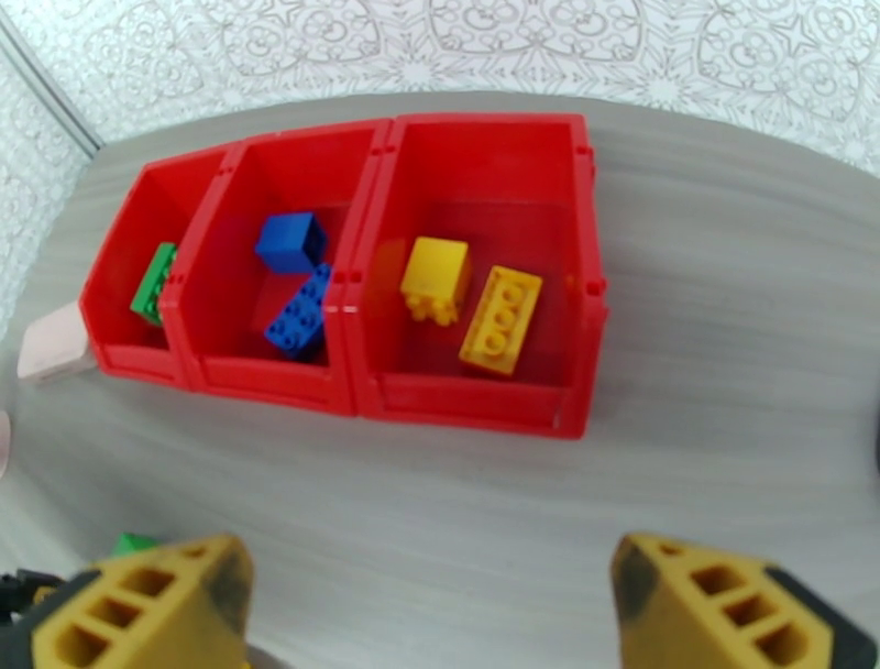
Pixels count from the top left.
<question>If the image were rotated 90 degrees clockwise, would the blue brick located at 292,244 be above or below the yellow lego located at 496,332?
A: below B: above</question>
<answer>B</answer>
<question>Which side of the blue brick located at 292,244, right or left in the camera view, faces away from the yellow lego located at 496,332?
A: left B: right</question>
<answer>A</answer>
